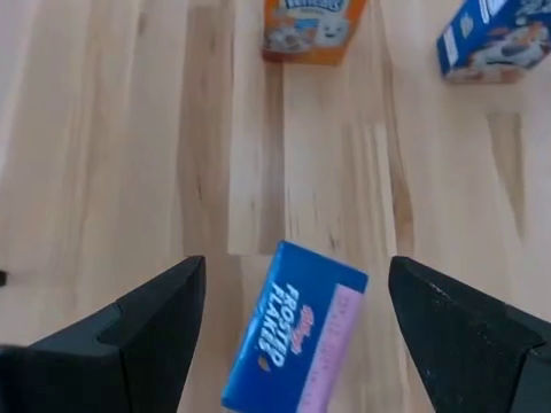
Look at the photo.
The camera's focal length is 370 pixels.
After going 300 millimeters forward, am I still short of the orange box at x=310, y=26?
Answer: No
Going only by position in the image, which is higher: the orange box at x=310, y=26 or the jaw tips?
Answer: The orange box at x=310, y=26 is higher in the image.
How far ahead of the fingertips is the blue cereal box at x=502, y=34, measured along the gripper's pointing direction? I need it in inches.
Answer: Along the gripper's pointing direction, the blue cereal box at x=502, y=34 lies ahead of the fingertips by 8.4 inches.
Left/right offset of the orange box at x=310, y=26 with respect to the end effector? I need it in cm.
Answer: The left-right offset of the orange box at x=310, y=26 with respect to the end effector is 2.2 centimeters to the right.
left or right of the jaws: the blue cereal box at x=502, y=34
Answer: From the hand's current position, the blue cereal box at x=502, y=34 is to the right.
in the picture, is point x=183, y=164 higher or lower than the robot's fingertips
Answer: In the picture, point x=183, y=164 appears higher than the robot's fingertips.
